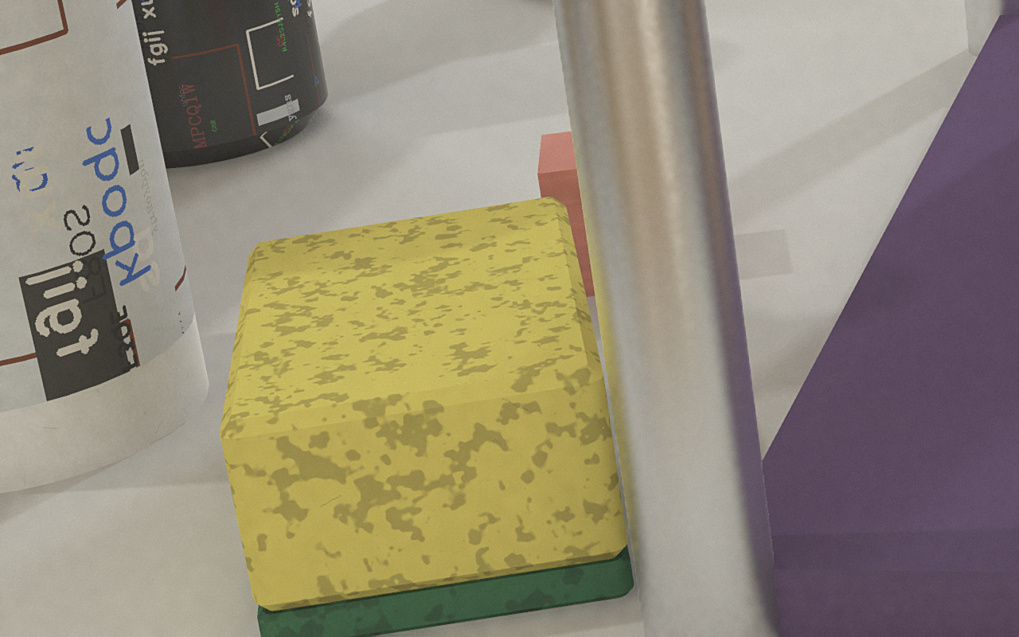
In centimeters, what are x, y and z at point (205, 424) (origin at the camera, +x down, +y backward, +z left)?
(1.9, -46.1, 5.5)

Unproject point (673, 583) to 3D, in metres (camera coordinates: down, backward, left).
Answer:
(0.036, -0.344, -0.022)

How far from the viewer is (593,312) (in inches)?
19.11

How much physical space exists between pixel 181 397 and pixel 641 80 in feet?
0.552

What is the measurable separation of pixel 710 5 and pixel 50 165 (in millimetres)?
305

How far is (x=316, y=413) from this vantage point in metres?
0.360

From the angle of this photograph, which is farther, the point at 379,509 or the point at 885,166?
the point at 885,166

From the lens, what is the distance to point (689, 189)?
0.324m

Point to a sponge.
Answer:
(422, 426)

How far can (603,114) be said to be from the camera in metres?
0.321

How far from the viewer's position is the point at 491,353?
370mm

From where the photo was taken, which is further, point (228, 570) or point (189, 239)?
point (189, 239)

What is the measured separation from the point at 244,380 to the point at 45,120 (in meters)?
0.079

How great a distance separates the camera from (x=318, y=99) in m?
0.634

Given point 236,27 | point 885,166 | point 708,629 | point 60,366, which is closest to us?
point 708,629

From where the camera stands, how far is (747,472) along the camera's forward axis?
34.1 cm

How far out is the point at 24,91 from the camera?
425 mm
